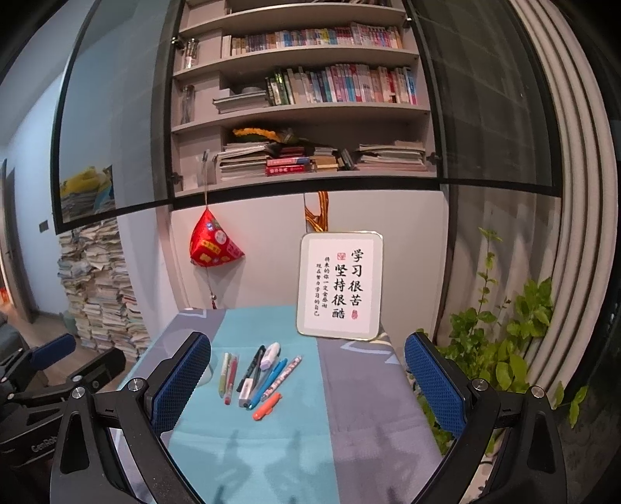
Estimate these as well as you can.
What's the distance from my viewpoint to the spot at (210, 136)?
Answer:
789 mm.
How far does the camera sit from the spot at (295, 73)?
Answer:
777 mm.
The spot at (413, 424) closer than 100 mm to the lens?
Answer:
No.
